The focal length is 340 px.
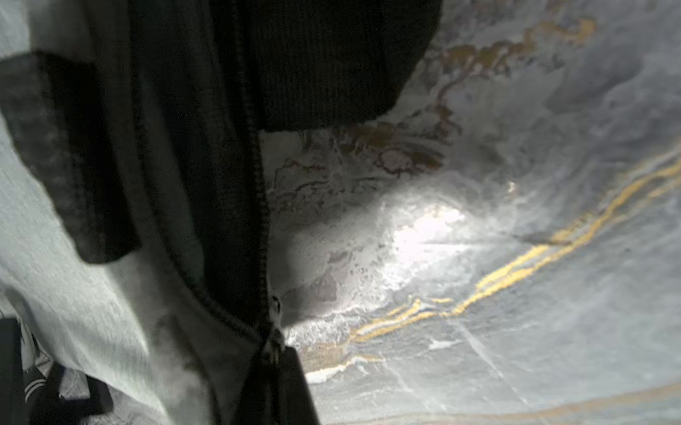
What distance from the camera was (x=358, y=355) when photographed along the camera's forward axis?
0.155 m

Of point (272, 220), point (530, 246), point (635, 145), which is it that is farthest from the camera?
point (272, 220)

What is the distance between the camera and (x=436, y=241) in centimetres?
11.0

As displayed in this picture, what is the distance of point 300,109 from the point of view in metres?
0.089

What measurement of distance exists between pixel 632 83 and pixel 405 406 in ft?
0.447

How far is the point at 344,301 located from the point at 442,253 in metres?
0.046

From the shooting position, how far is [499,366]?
0.421ft

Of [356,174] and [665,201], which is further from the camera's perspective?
[356,174]

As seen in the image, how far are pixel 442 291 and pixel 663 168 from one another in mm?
60

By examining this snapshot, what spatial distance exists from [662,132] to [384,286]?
8.0cm

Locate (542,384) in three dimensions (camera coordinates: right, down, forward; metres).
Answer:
(0.061, 0.050, 0.125)

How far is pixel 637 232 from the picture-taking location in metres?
0.090

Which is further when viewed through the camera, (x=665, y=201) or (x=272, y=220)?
(x=272, y=220)

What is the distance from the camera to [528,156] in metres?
0.089

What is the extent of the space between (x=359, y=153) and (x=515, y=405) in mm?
99

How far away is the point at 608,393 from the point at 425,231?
0.218ft

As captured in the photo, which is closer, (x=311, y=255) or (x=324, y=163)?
(x=324, y=163)

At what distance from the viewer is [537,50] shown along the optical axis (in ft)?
0.251

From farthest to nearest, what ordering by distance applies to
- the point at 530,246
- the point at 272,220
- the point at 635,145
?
the point at 272,220, the point at 530,246, the point at 635,145

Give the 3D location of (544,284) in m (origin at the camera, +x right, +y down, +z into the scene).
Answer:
(0.054, 0.017, 0.106)

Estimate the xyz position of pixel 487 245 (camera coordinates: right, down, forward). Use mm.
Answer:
(40, 8, 105)

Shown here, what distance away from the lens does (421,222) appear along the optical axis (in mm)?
109

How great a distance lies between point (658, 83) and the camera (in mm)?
74
